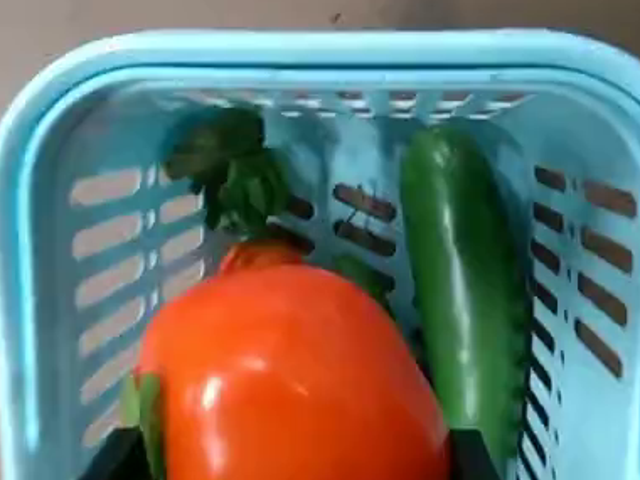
Input: Along the viewing direction, how far away is the cucumber located at (467, 290), in inches? Number only.
Output: 11.1
Input: Estimate how far from the lens the spot at pixel (521, 344) is. I need it in inches. Number only.
Output: 11.3
Input: What's the range from the camera to the spot at pixel (595, 108), in inches? Number only.
Output: 6.8
Input: I want the depth gap: how far behind the tomato located at (288, 443) is the basket located at (16, 165), in inches? Number only.
Output: 2.3
Input: What is the depth value of the spot at pixel (42, 391), in inches? Number only.
Output: 7.8
Input: I'd like the distance from the camera to the spot at pixel (177, 138). I need it in inches. Number only.
Output: 10.3
Input: What's the depth to the spot at pixel (176, 182), in inches? Number only.
Output: 11.1
Input: If you measured straight from the cucumber located at (467, 290) to the basket located at (16, 165) with a ruler, what would you get, in inches? Number only.
Output: 7.3
